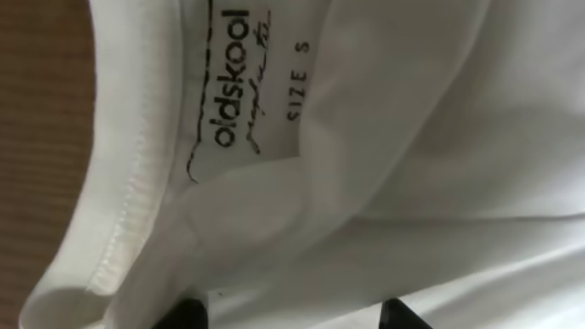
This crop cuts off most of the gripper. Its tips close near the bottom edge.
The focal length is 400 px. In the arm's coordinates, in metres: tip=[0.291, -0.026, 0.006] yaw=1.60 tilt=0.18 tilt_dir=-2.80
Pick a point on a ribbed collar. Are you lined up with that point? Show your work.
Ribbed collar: at (125, 142)
Where the gripper would land: (282, 292)
Offset right in the picture ≈ -0.042 m
Offset up in the picture ≈ 0.039 m
Picture right, in the arm's axes = (cos(yaw), sin(yaw)) = (cos(1.60), sin(1.60)) = (-0.029, 1.000)
Picture up, in the arm's axes = (-sin(yaw), cos(yaw)) = (-1.000, -0.029)
Move = offset right × picture right + offset up × picture up = -0.042 × (-0.029, 1.000) + 0.039 × (-1.000, -0.029) = (-0.038, -0.043) m
Target = tip + move = (0.291, -0.026) + (-0.038, -0.043) = (0.253, -0.069) m
Length of the move = √((-0.038)² + (-0.043)²) = 0.057 m
Lined up (within 0.02 m)? 0.057 ≥ 0.02, so no
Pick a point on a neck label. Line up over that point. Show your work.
Neck label: at (239, 81)
Where the gripper would land: (282, 292)
Offset right in the picture ≈ -0.011 m
Offset up in the picture ≈ 0.054 m
Picture right, in the arm's axes = (cos(yaw), sin(yaw)) = (cos(1.60), sin(1.60)) = (-0.029, 1.000)
Picture up, in the arm's axes = (-sin(yaw), cos(yaw)) = (-1.000, -0.029)
Move = offset right × picture right + offset up × picture up = -0.011 × (-0.029, 1.000) + 0.054 × (-1.000, -0.029) = (-0.054, -0.013) m
Target = tip + move = (0.291, -0.026) + (-0.054, -0.013) = (0.237, -0.039) m
Length of the move = √((-0.054)² + (-0.013)²) = 0.056 m
Lined up to begin with (within 0.02 m)? 0.056 ≥ 0.02, so no
